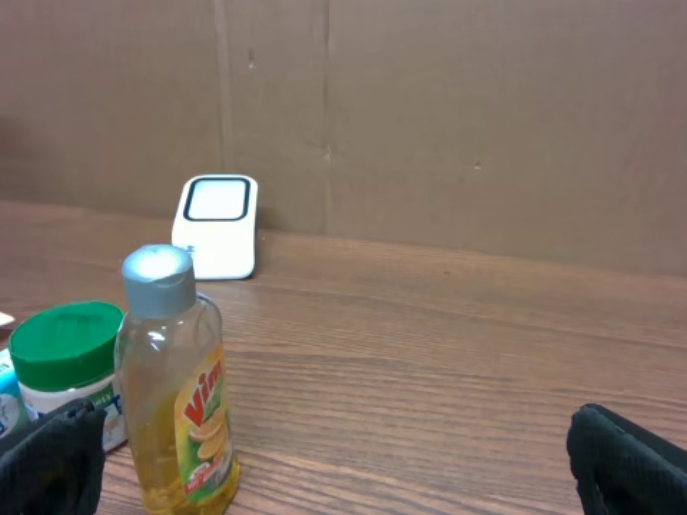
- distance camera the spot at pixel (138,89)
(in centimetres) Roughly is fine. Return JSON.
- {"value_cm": 64}
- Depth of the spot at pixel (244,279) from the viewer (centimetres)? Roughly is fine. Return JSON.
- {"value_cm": 53}
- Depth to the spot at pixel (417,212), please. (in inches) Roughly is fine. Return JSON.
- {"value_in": 24}
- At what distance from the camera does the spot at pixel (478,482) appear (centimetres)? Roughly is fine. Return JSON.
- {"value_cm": 29}
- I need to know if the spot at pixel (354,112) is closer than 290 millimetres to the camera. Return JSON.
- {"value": false}
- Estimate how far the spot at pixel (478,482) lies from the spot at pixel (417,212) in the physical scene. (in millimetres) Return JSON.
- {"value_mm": 376}
